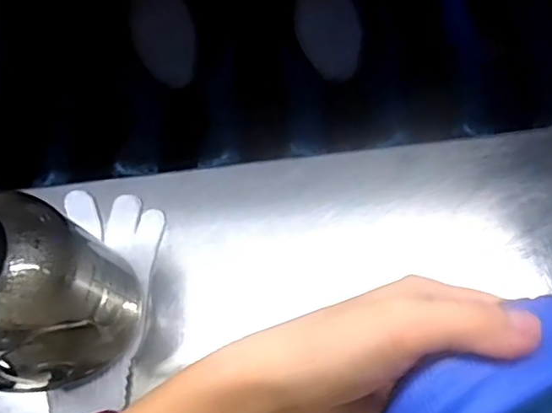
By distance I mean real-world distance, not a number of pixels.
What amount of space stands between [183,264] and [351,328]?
37.2cm

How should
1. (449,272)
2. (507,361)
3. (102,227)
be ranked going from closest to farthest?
(507,361)
(449,272)
(102,227)

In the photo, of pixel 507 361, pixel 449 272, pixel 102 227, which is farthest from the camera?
pixel 102 227

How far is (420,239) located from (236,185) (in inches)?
7.39

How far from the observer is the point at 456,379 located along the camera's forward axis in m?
0.20

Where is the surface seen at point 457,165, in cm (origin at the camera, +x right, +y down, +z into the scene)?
(17.7, -4.0, 53.5)

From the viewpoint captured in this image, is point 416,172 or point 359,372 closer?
point 359,372

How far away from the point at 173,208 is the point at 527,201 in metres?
0.34

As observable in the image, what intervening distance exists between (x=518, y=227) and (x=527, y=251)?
0.93 inches

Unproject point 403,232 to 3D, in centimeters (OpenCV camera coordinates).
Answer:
(12.2, 2.5, 53.3)

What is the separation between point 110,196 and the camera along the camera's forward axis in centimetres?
59.2

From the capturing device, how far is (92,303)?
451 millimetres

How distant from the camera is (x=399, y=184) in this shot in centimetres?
54.1

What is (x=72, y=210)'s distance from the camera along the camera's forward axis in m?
0.58

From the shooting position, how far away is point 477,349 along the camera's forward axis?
0.630 ft

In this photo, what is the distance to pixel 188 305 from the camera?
54.1cm

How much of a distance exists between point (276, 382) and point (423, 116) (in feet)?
1.53

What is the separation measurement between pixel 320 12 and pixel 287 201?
241 millimetres

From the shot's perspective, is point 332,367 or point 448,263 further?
point 448,263

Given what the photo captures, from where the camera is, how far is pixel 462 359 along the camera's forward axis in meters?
0.20

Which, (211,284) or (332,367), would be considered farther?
(211,284)

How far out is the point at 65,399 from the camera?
0.52 meters

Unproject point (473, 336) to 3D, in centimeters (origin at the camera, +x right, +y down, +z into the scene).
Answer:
(6.9, 4.6, 19.2)
